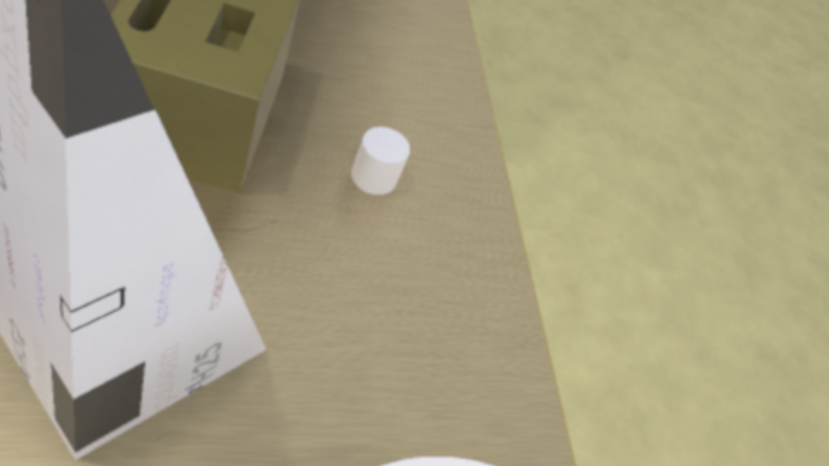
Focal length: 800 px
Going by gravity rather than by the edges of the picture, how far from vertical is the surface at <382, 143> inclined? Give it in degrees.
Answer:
90
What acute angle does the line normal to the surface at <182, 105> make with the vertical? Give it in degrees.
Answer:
90
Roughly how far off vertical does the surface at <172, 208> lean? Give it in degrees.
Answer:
0
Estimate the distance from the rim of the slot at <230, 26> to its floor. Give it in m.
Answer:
0.011
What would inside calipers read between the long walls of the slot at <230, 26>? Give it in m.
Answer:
0.011
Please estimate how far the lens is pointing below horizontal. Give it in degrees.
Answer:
49
